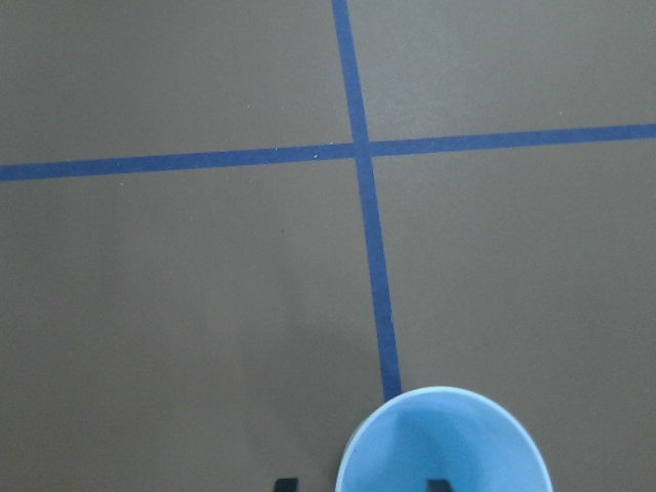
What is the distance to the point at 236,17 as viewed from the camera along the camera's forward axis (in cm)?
30.8

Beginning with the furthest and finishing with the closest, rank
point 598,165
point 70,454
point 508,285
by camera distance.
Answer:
point 598,165, point 508,285, point 70,454

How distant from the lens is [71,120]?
11.11 inches

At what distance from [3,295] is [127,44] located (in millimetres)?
167

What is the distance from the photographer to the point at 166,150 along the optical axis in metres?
0.281

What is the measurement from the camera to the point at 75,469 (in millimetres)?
233

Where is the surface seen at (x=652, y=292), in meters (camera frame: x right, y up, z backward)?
(0.189, -0.026, -0.276)

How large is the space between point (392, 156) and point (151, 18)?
0.178 m

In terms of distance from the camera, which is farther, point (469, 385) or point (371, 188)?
point (371, 188)

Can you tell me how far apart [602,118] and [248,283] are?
9.72 inches

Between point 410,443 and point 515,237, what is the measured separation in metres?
0.131

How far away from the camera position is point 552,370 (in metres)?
0.260

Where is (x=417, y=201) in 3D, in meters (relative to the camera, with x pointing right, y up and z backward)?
(0.053, 0.028, -0.282)

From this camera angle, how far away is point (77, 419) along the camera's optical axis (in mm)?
239

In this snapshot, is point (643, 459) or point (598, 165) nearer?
point (643, 459)

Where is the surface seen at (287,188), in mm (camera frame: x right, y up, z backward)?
(-24, 35, -279)

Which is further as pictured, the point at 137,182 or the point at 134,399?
the point at 137,182

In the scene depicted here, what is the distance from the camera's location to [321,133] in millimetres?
290

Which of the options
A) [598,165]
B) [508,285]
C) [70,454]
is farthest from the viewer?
[598,165]

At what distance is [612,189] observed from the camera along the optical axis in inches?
11.51

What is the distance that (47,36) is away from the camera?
0.973ft

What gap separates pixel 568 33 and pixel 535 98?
6.0cm

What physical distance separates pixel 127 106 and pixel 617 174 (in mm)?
304
